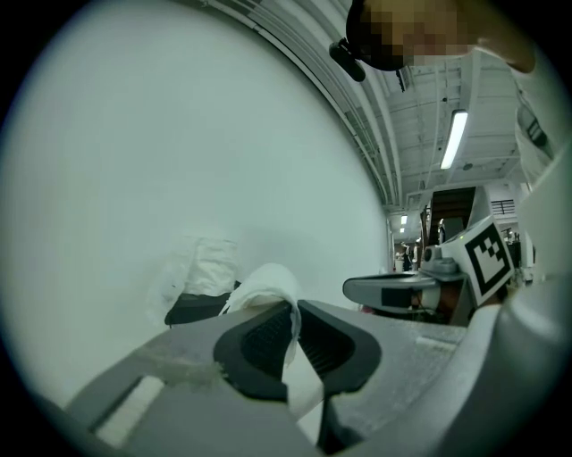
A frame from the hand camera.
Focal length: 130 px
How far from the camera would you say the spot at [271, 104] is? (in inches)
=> It's about 18.9 in away.
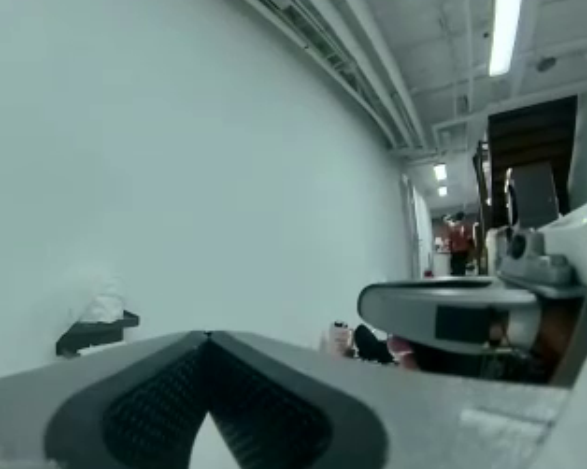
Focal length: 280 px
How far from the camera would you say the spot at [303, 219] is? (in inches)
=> It's about 58.3 in away.
